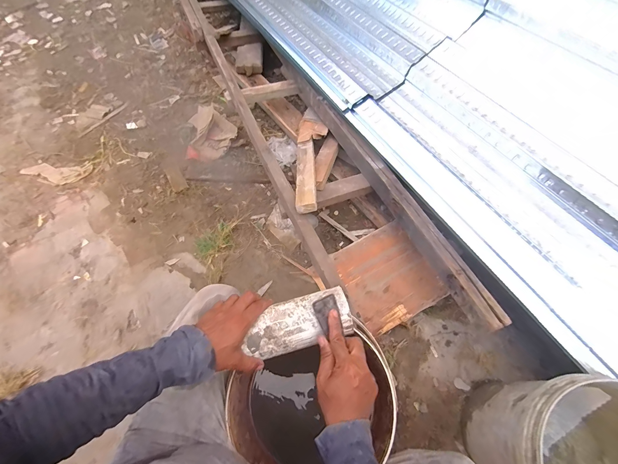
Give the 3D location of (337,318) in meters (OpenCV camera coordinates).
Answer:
(0.048, 0.143, 0.462)

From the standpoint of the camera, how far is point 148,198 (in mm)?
1112

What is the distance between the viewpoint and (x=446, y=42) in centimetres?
94.7

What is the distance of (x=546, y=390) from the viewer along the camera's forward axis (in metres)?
0.512

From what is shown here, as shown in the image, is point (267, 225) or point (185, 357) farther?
point (267, 225)

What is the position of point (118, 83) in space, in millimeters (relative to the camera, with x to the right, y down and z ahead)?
(-992, -774, 1450)

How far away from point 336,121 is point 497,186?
0.560 metres

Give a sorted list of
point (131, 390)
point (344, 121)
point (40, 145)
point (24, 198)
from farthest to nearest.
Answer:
point (40, 145) > point (24, 198) > point (344, 121) > point (131, 390)

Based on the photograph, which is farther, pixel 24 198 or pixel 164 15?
pixel 164 15

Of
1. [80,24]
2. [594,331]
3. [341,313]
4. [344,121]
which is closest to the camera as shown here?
[341,313]

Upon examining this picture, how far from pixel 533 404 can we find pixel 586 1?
3.505 feet

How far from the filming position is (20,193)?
1.116m

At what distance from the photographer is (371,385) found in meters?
0.420

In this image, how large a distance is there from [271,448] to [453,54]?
129.6 cm

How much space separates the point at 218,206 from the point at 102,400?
0.824 m

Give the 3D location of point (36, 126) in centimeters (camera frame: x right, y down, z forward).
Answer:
(-126.4, -49.1, 129.4)

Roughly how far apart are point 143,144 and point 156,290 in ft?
2.316

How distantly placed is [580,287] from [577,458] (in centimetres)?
37.4

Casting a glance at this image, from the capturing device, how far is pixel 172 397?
1.680ft

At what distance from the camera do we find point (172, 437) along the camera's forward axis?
18.62 inches

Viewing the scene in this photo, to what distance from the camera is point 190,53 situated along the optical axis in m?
1.542

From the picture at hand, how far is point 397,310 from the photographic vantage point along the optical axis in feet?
2.845

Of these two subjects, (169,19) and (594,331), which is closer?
(594,331)
